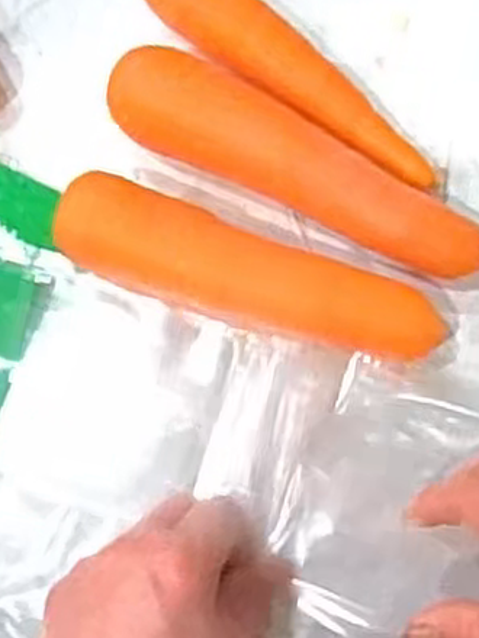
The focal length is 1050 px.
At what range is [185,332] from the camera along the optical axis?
0.46m

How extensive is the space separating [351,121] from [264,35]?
0.174 ft

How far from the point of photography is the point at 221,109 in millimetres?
450

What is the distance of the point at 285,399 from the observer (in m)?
0.46

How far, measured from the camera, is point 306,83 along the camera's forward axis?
1.549 ft

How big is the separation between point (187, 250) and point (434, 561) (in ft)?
0.56

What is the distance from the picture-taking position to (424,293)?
0.46 metres

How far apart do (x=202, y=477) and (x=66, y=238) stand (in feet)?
0.39

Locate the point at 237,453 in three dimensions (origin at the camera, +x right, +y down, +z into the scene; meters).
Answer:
(-0.001, 0.059, 0.454)

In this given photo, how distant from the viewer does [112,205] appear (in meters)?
0.45

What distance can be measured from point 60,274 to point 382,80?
6.78 inches

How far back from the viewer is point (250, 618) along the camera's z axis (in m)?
0.41

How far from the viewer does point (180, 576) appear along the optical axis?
37.8 cm

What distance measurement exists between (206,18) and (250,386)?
16.0 cm

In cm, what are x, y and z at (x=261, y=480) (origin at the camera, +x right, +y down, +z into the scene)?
(1.0, 7.0, 45.2)

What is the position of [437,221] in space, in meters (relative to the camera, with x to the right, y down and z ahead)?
(0.083, -0.041, 0.444)

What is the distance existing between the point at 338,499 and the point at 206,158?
6.09 inches

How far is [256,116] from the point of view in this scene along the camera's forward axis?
452 mm
